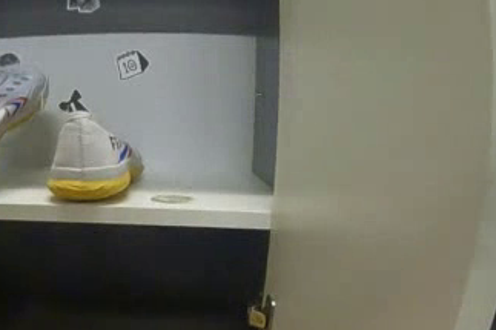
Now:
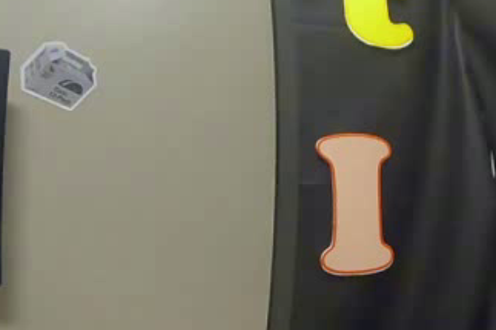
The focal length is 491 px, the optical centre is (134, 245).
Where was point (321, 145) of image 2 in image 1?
hidden
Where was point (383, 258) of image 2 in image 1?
hidden
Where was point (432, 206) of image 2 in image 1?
hidden
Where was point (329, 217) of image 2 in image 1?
hidden
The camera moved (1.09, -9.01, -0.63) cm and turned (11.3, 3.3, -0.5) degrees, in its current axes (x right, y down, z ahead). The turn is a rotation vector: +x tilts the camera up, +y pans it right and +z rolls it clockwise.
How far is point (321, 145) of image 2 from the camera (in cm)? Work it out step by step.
In image 1: hidden, so can't triangulate
Depth ≈ 84.7 cm
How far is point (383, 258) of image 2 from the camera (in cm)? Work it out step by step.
In image 1: hidden, so can't triangulate
Depth ≈ 86.1 cm
